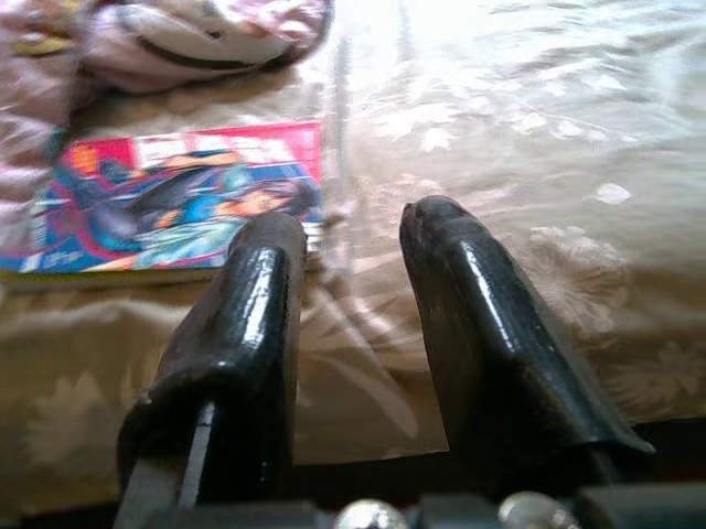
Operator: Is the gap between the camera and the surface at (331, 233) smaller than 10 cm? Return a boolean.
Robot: False
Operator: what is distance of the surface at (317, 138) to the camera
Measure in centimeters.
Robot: About 34.7 cm.
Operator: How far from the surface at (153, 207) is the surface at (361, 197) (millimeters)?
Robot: Roughly 144 mm.
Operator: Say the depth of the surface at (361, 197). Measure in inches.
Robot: It's roughly 12.5 in from the lens.
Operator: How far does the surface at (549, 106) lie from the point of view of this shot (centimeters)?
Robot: About 37.7 cm.
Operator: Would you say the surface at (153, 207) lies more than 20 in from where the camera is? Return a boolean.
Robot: False
